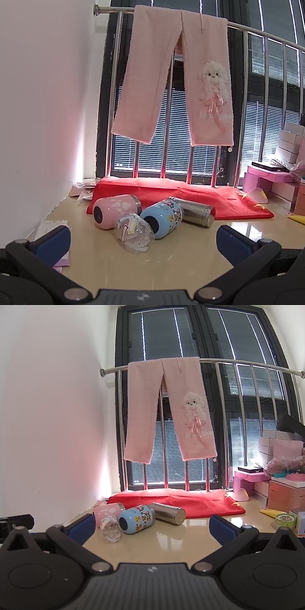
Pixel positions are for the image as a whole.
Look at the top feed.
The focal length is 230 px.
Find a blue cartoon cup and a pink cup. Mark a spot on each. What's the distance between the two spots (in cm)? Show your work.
Blue cartoon cup: at (162, 218), depth ≈ 52.4 cm
Pink cup: at (114, 211), depth ≈ 56.2 cm
Offset in the image plane ≈ 11.7 cm
Depth offset = 56.2 − 52.4 = 3.8 cm
Total distance = √(offset in the image plane² + depth offset²) = √(11.7² + 3.8²) = 12.3 cm
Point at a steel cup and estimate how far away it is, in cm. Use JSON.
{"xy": [196, 211], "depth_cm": 63.3}
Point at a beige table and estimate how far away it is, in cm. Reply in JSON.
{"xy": [175, 260], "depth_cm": 45.3}
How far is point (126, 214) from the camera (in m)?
0.579
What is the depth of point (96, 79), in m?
1.067
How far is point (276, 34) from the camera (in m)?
1.088
